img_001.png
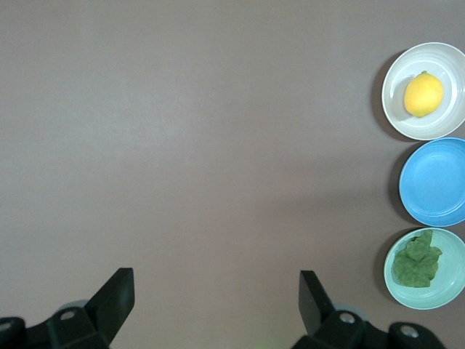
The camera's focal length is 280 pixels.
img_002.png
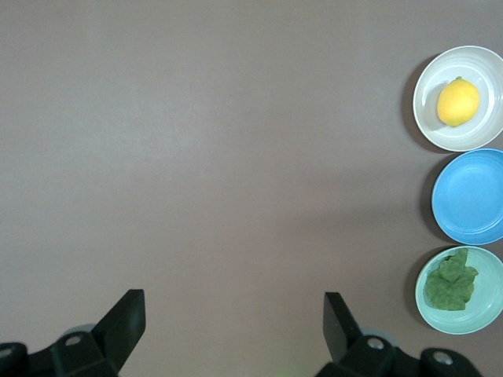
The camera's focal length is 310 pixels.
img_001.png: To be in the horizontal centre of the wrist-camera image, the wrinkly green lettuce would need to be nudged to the left.
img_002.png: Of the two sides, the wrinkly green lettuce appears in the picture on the right.
